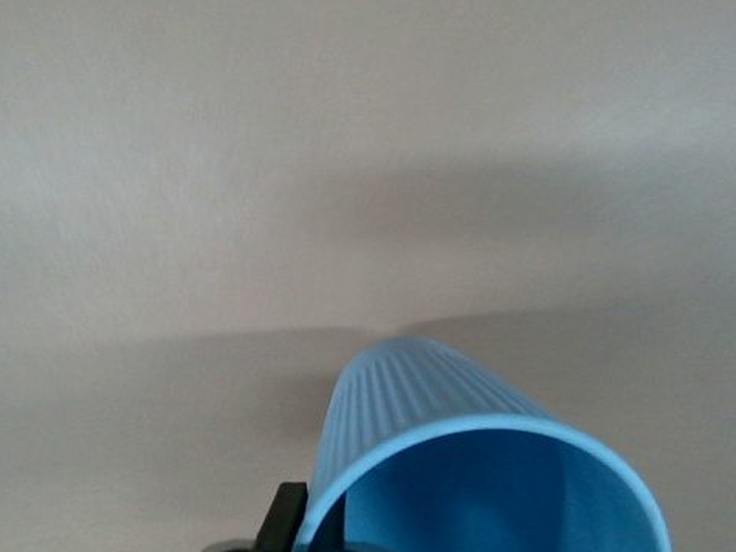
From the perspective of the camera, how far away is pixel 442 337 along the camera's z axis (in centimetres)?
26.2

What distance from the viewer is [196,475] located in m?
0.263

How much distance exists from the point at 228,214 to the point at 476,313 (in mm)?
113

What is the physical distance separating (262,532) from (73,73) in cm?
19.8

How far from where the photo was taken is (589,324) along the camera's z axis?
26.6cm

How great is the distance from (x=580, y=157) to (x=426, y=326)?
0.311ft

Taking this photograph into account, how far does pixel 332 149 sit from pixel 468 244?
0.069 m

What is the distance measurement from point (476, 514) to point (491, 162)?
139mm

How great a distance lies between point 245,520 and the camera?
26.7 cm

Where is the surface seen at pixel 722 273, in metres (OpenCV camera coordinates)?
(0.154, -0.001, 0.266)

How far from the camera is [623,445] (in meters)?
0.274

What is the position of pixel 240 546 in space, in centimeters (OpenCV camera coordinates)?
(-2.7, 5.8, 12.5)

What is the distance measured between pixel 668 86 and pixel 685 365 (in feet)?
0.394

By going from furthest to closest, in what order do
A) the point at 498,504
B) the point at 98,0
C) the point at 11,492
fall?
1. the point at 11,492
2. the point at 98,0
3. the point at 498,504

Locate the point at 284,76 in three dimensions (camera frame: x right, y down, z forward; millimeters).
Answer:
(-34, -79, 244)

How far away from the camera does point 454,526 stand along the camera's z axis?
20.4 cm

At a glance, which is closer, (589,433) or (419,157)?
(419,157)

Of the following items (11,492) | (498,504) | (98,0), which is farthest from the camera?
(11,492)

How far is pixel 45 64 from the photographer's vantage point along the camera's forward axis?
0.237 m

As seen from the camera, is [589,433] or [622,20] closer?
[622,20]

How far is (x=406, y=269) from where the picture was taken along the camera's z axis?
257mm

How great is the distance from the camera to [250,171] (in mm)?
248

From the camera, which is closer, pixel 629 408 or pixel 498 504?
pixel 498 504
